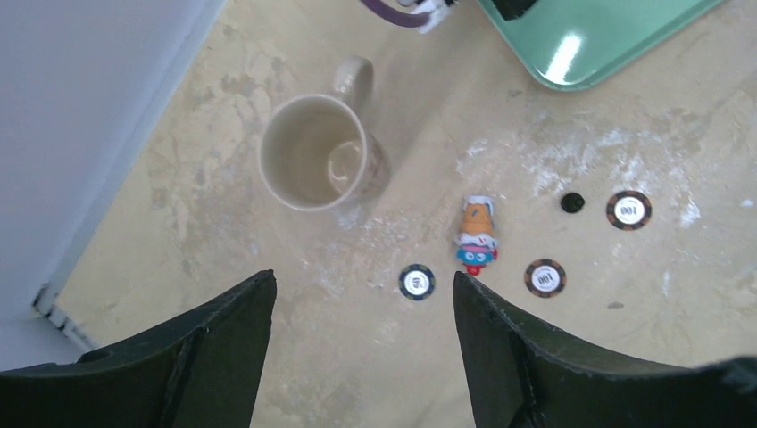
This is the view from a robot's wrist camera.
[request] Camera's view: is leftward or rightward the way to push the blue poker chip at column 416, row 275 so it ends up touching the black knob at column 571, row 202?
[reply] Rightward
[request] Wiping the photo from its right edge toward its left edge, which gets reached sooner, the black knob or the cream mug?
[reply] The black knob
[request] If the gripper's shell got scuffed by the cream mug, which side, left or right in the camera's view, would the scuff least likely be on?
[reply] Right
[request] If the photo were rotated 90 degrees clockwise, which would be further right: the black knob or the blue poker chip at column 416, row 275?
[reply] The black knob
